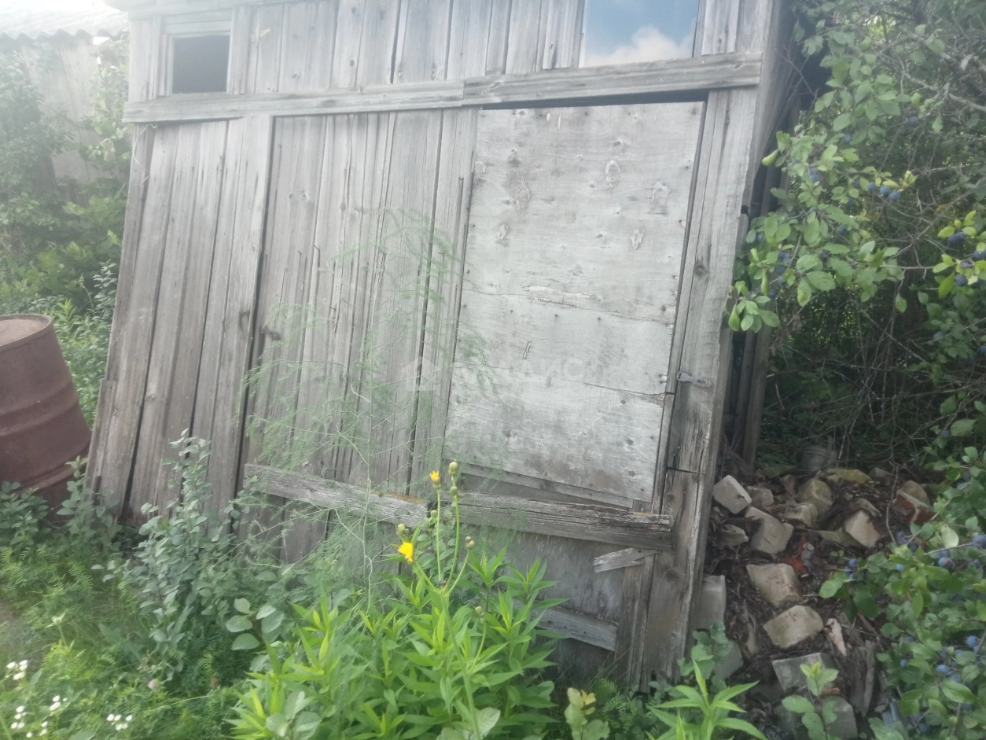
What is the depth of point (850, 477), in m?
3.57
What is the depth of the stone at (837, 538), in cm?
270.0
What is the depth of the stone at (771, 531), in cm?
295.0
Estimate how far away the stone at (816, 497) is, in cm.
300.0
